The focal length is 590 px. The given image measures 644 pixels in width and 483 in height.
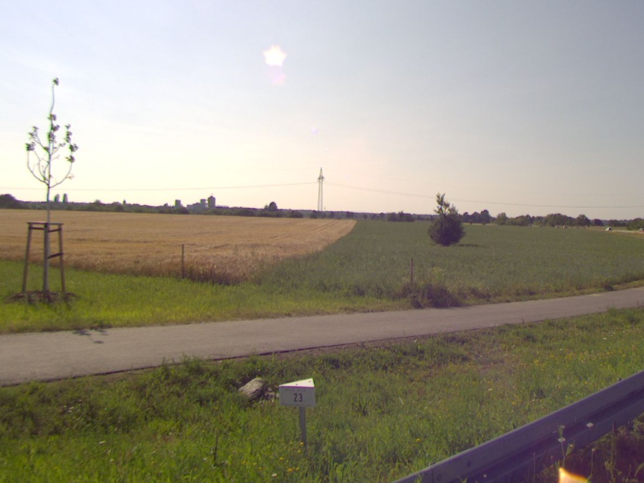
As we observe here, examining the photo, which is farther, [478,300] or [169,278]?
[169,278]

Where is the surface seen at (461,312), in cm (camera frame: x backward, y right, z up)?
(-1476, 357, -173)

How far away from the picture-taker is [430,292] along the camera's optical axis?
16.7 metres

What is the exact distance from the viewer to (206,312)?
42.5 ft

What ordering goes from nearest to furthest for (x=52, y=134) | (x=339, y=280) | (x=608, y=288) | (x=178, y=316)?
(x=178, y=316) → (x=52, y=134) → (x=339, y=280) → (x=608, y=288)

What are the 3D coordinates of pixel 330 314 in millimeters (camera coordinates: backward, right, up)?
(-13420, 240, -1587)

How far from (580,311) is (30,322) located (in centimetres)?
1318

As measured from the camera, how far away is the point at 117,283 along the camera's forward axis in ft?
57.5

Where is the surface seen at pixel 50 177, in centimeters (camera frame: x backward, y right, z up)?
(-1482, -648, 149)

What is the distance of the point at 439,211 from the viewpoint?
7448 cm

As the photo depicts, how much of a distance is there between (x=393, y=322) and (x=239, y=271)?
8.66 m

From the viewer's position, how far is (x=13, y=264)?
23.6 metres

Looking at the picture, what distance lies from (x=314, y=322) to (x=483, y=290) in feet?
30.3

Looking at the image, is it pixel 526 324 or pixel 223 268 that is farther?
pixel 223 268

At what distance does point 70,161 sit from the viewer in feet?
47.9

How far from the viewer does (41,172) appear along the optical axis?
47.9 ft

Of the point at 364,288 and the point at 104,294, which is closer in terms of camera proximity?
the point at 104,294

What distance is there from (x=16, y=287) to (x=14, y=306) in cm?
312

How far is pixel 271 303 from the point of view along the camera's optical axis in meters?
14.2

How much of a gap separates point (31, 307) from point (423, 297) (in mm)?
9527

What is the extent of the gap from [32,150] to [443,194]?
64597 millimetres

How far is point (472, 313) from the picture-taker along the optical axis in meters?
14.4

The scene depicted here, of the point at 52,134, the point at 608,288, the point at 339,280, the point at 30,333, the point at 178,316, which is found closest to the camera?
the point at 30,333
